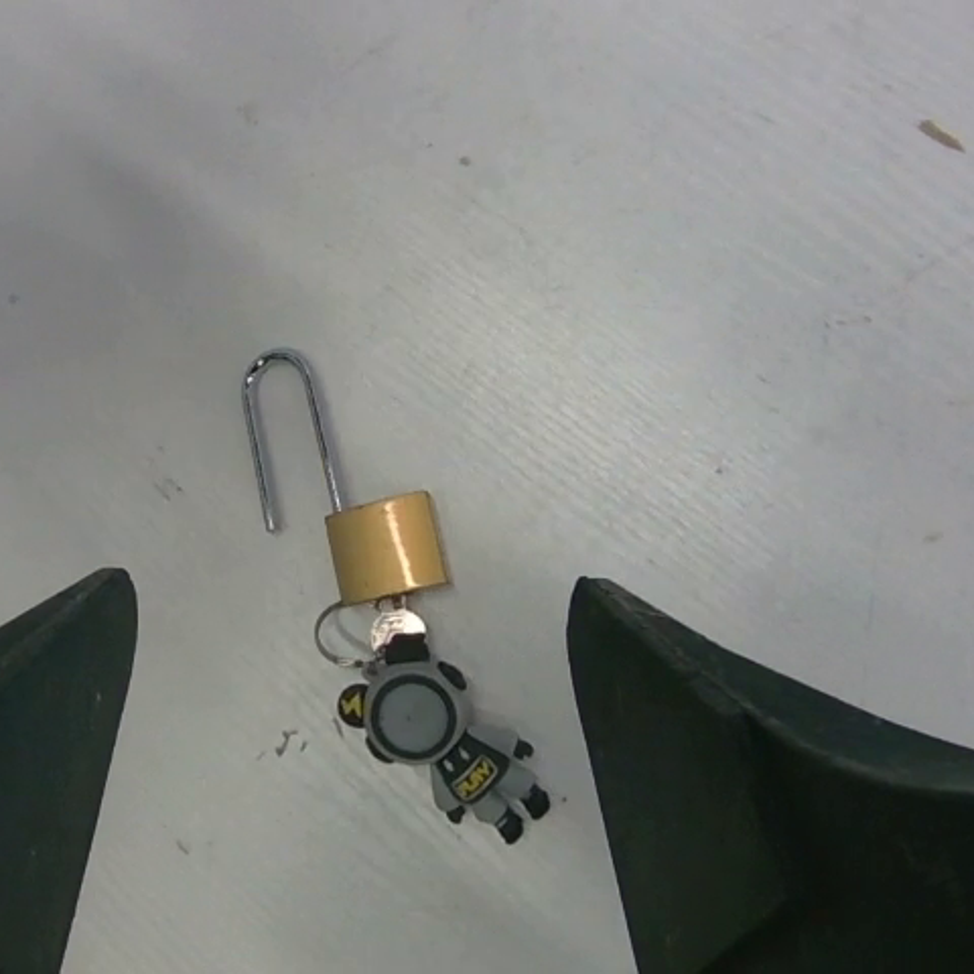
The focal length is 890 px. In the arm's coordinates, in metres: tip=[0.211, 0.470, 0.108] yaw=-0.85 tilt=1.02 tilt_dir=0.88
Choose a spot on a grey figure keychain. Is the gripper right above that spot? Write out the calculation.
Grey figure keychain: pixel (437, 731)
Going straight down, the gripper lands at: (446, 596)
Error right in the picture ~ 0.000 m
Error up in the picture ~ -0.033 m
Picture right, in the arm's axes = (cos(yaw), sin(yaw)) = (cos(-0.85), sin(-0.85)) = (0.660, -0.751)
Picture up, in the arm's axes = (-sin(yaw), cos(yaw)) = (0.751, 0.660)
Move = error right * picture right + error up * picture up = 0.000 * (0.660, -0.751) + (-0.033) * (0.751, 0.660) = (-0.025, -0.022) m
New position = tip + move = (0.211, 0.470) + (-0.025, -0.022) = (0.186, 0.448) m
Distance to move = sqrt((-0.025)**2 + (-0.022)**2) = 0.033 m
Lined up (within 0.02 m)? 0.033 >= 0.02, so no
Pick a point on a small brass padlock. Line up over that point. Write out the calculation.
Small brass padlock: pixel (390, 544)
Going straight down, the gripper lands at: (446, 596)
Error right in the picture ~ -0.013 m
Error up in the picture ~ 0.014 m
Picture right, in the arm's axes = (cos(yaw), sin(yaw)) = (cos(-0.85), sin(-0.85)) = (0.660, -0.751)
Picture up, in the arm's axes = (-sin(yaw), cos(yaw)) = (0.751, 0.660)
Move = error right * picture right + error up * picture up = -0.013 * (0.660, -0.751) + 0.014 * (0.751, 0.660) = (0.002, 0.019) m
New position = tip + move = (0.211, 0.470) + (0.002, 0.019) = (0.213, 0.489) m
Distance to move = sqrt(0.002**2 + 0.019**2) = 0.019 m
Lined up already (within 0.02 m)? 0.019 < 0.02, so yes
